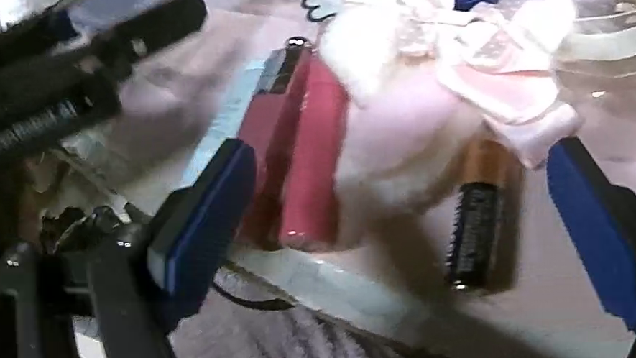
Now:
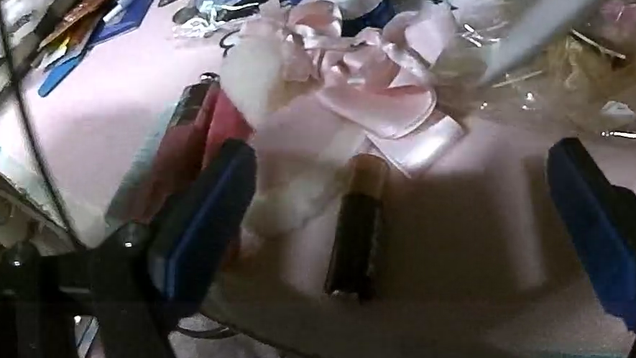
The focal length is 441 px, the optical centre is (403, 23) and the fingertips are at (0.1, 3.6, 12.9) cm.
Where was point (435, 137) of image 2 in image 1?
[555, 125]
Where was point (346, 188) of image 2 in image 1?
[464, 174]
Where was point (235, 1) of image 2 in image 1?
out of view
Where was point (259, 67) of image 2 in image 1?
[371, 37]
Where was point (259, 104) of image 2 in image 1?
[371, 77]
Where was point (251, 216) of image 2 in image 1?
[359, 199]
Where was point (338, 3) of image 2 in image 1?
out of view
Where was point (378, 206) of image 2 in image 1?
[500, 195]
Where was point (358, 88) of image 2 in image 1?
[476, 68]
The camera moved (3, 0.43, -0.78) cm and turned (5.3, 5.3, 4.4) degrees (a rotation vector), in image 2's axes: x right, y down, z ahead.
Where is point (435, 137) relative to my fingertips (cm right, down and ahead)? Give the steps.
Match in image 1: (555, 125)
Lens distortion: small
Corrected for the turn = (555, 125) rotated by (-5.3, -5.3, -4.4) degrees = (523, 155)
Shift in x = 523 - 435 = 88 px
Pixels from centre = 523 - 403 = 120 px
Depth = (focal length · move right - pixels from centre · move ahead) / shift = (441 · 3 - 120 · (-0.78)) / 88 = (1323 - (-93.6)) / 88 = 1416.6 / 88 = 16.1 cm
Right of the camera = (x - centre x) · depth / focal length = (435 - 403) · 16.1 / 441 = 1.2 cm
Down from the camera = (y - centre y) · depth / focal length = (137 - 23) · 16.1 / 441 = 4.2 cm
From the fingertips = (right, down, depth) - fingertips = (1.2, 4.2, 16.1) - (0.1, 3.6, 12.9) = (1.1, 0.6, 3.2) cm
Is that point where the fingertips would close? no
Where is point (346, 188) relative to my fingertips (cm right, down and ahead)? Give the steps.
Match in image 1: (464, 174)
Lens distortion: small
Corrected for the turn = (464, 174) rotated by (-5.3, -5.3, -4.4) degrees = (438, 216)
Shift in x = 438 - 346 = 92 px
Pixels from centre = 438 - 403 = 35 px
Depth = (focal length · move right - pixels from centre · move ahead) / shift = (441 · 3 - 35 · (-0.78)) / 92 = (1323 - (-27.3)) / 92 = 1350.3 / 92 = 14.7 cm
Right of the camera ≈ -2.0 cm
Down from the camera ≈ 5.8 cm
From the fingertips = (right, down, depth) - fingertips = (-2.0, 5.8, 14.7) - (0.1, 3.6, 12.9) = (-2.1, 2.2, 1.8) cm
Is that point where the fingertips would close? no
